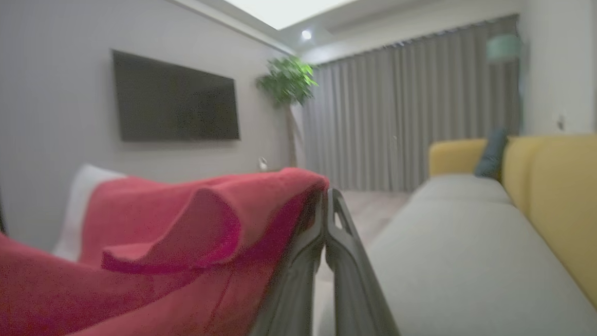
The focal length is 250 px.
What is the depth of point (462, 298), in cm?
52.6
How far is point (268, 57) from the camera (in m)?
3.673
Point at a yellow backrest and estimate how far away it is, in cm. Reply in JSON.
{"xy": [583, 202], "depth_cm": 63.3}
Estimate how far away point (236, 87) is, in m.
3.146
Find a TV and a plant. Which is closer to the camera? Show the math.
TV: pixel (172, 100), depth ≈ 241.4 cm
Plant: pixel (288, 81), depth ≈ 348.3 cm
Depths: 241.4 < 348.3
Closer: TV
